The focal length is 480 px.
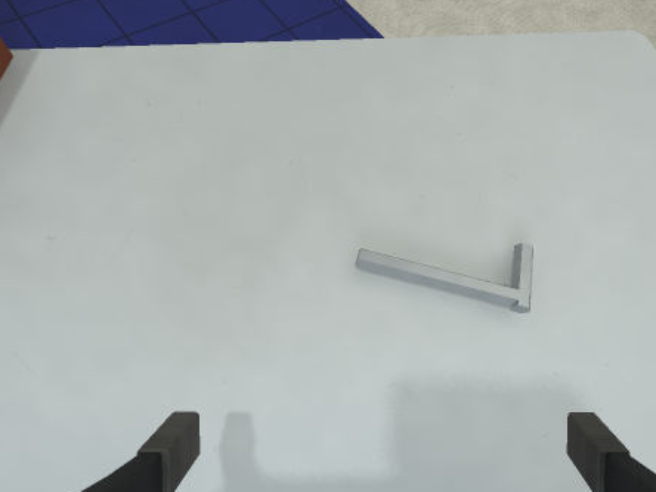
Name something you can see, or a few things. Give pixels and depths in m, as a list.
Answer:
- hex key (460, 281): 0.194 m

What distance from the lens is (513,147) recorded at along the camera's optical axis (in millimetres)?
236

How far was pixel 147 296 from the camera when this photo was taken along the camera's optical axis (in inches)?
7.70

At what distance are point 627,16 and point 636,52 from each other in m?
1.67

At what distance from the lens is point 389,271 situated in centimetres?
19.7

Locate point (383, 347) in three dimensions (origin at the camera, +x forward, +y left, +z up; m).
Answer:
(0.190, -0.022, -0.040)

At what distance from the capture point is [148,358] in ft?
0.61

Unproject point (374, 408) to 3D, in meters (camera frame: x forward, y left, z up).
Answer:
(0.180, -0.018, -0.060)

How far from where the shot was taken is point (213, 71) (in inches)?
9.70

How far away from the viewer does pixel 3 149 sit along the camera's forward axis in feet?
0.72

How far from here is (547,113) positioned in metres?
0.25

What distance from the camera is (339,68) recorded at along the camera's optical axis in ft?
0.83
